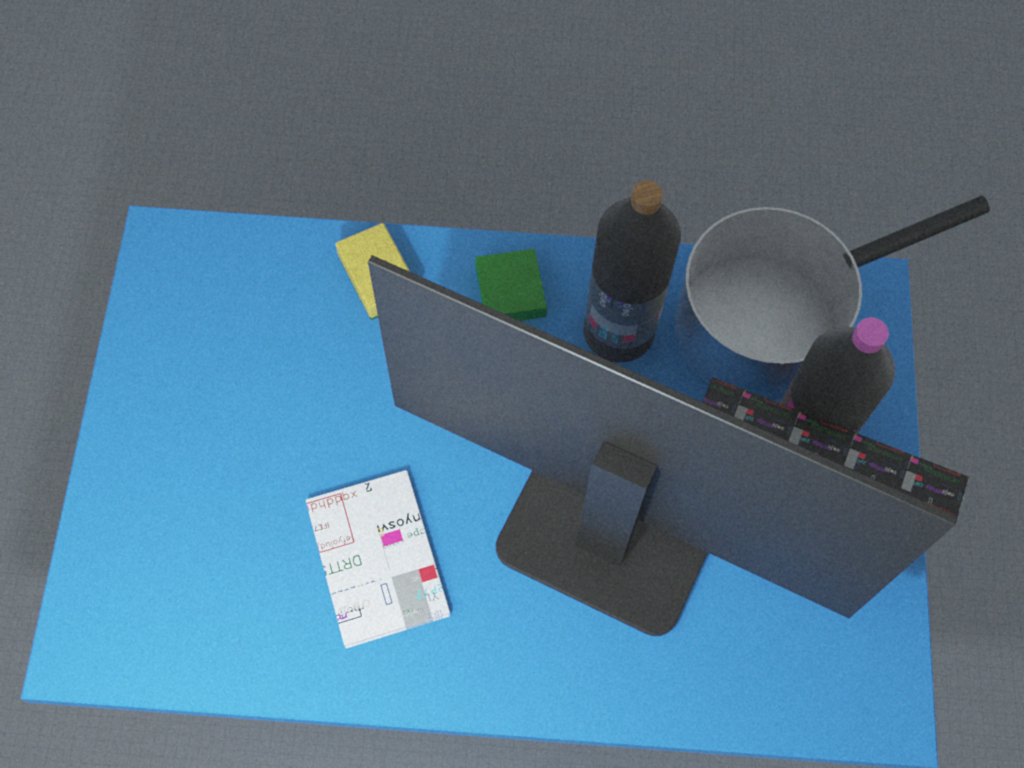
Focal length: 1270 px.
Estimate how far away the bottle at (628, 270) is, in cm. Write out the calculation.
Real span ≈ 8.3 cm
Endpoints: (593, 261), (669, 281)
Apparent span = √((669 − 593)² + (281 − 261)²) = 79 px
Distance = focal length × real span ÷ apparent span = 1270 × 8.3 ÷ 79 = 133.4 cm
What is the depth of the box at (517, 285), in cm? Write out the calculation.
Real span ≈ 7.5 cm
Endpoints: (480, 291), (541, 282)
Apparent span = √((541 − 480)² + (291 − 282)²) = 62 px
Distance = focal length × real span ÷ apparent span = 1270 × 7.5 ÷ 62 = 153.6 cm
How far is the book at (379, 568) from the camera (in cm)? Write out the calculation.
Real span ≈ 17.4 cm
Endpoints: (354, 486), (398, 631)
Apparent span = √((398 − 354)² + (631 − 486)²) = 152 px
Distance = focal length × real span ÷ apparent span = 1270 × 17.4 ÷ 152 = 145.4 cm
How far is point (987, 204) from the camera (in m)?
1.46
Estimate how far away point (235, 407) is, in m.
1.50
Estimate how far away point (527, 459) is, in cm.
133.9
